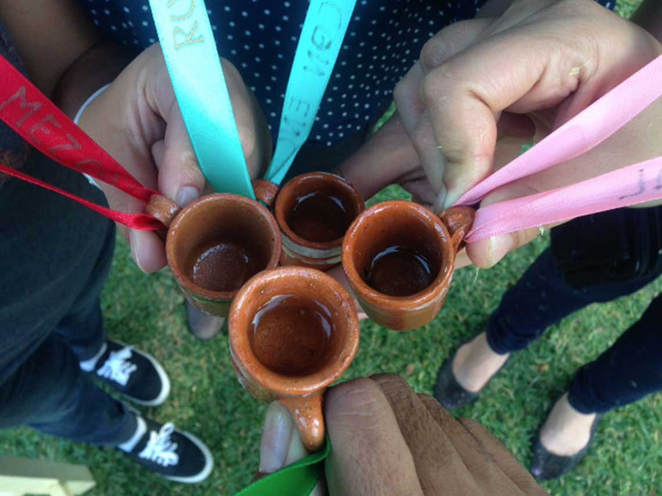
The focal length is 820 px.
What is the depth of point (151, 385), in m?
1.86
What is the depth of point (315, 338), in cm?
109.8
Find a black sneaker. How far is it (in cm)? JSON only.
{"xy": [171, 452], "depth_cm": 177.8}
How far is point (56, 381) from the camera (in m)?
1.42
